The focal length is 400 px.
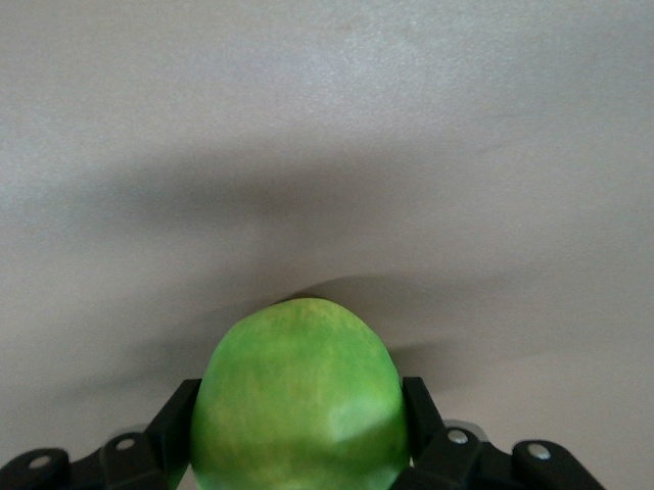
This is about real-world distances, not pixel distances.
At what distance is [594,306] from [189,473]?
202 mm

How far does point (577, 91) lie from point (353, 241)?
3.89 inches

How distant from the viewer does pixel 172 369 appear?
0.585 ft

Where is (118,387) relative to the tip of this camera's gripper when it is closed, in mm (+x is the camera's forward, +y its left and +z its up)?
(18, 87, -5)

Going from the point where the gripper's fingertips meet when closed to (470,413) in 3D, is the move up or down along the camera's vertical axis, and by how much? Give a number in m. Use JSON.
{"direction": "down", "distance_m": 0.019}

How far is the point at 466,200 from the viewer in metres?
0.155

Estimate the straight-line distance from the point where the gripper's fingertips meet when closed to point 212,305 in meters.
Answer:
0.052

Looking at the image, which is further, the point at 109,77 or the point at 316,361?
the point at 109,77

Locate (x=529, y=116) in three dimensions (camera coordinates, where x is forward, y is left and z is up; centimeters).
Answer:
(14.5, -7.4, 4.8)

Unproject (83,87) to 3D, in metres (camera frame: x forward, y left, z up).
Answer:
(0.143, 0.090, 0.058)

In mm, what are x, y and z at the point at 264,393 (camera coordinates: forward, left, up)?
(116, 19, -43)

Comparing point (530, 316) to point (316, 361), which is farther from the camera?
point (530, 316)

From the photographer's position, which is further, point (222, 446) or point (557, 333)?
point (557, 333)

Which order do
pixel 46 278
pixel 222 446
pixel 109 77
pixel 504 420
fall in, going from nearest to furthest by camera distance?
1. pixel 222 446
2. pixel 109 77
3. pixel 46 278
4. pixel 504 420

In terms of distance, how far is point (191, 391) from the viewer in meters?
0.140

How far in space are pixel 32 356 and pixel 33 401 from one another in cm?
2.5

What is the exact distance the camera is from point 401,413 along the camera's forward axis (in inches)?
5.03

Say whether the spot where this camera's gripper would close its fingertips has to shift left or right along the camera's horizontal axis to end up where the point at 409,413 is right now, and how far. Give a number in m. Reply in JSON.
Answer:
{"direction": "right", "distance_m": 0.038}

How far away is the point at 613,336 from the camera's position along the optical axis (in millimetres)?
172

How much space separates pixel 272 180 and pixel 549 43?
0.362ft

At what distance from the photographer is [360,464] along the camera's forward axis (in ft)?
0.367

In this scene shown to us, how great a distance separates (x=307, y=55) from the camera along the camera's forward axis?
13.9 centimetres

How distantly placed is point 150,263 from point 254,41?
0.315 feet

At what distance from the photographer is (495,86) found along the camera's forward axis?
0.142 metres

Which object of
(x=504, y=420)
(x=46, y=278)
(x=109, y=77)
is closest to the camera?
(x=109, y=77)

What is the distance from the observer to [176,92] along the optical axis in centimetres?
14.3

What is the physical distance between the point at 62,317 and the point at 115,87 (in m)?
0.101
